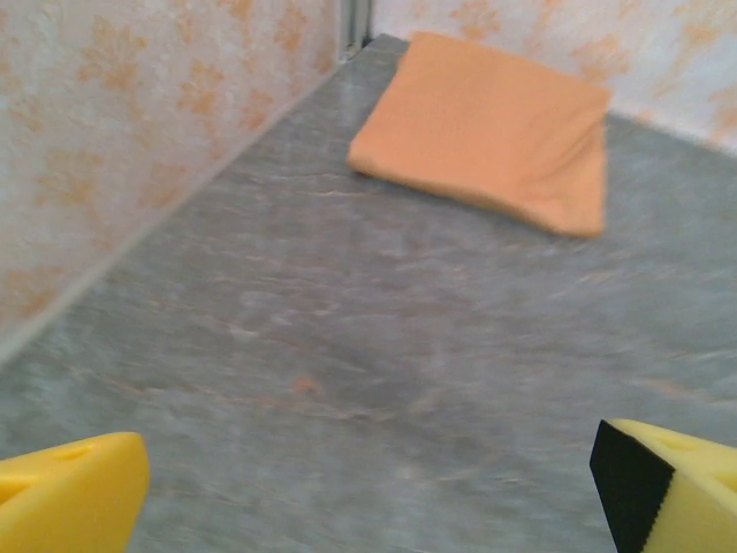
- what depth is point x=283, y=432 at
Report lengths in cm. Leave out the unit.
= 26.9
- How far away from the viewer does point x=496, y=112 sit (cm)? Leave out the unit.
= 42.2
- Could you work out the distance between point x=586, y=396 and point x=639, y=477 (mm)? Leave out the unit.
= 237
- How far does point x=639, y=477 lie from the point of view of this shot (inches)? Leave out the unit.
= 3.1
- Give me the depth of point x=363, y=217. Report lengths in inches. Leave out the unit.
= 14.7
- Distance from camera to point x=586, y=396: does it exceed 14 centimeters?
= yep
